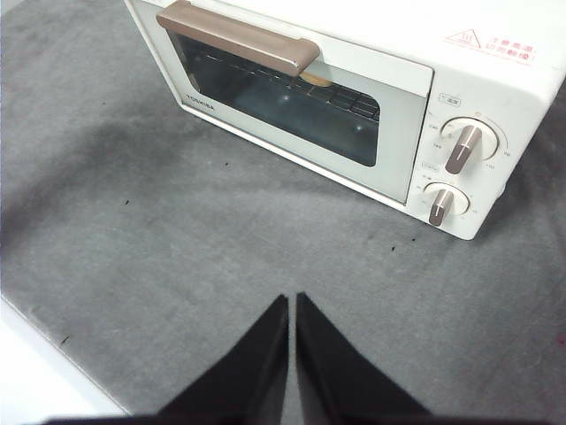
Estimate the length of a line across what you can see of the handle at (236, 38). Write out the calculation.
Real size ≈ 2.5 cm
Edges: (231, 53), (242, 22)
Size in pixels = √((242 − 231)² + (53 − 22)²) = 33 px
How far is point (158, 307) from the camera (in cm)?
39.6
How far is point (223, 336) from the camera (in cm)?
37.4
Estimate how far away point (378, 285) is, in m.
0.38
